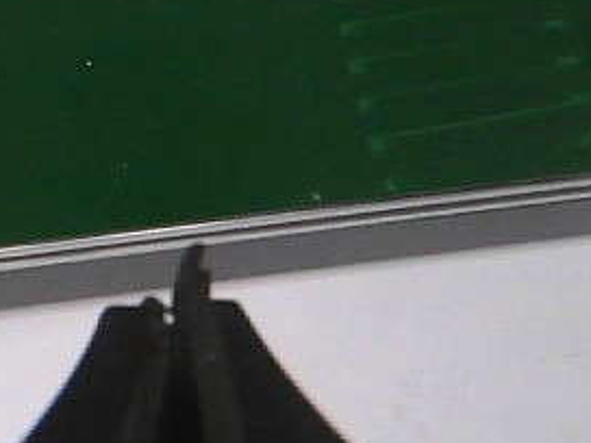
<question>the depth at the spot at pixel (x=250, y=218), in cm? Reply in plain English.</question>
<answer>The estimated depth of the spot at pixel (x=250, y=218) from the camera is 34.7 centimetres.</answer>
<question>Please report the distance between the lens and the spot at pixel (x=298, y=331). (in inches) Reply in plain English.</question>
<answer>The spot at pixel (x=298, y=331) is at a depth of 16.2 inches.</answer>
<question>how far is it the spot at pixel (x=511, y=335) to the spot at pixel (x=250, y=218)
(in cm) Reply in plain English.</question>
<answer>Straight-line distance, the spot at pixel (x=511, y=335) to the spot at pixel (x=250, y=218): 12.9 centimetres.</answer>
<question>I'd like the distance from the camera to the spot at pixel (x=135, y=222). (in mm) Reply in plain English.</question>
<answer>The spot at pixel (x=135, y=222) sits 340 millimetres from the camera.</answer>
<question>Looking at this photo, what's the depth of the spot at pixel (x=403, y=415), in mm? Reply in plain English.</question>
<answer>The camera sees the spot at pixel (x=403, y=415) at a depth of 406 millimetres.</answer>
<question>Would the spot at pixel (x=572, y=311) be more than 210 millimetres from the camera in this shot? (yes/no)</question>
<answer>yes</answer>
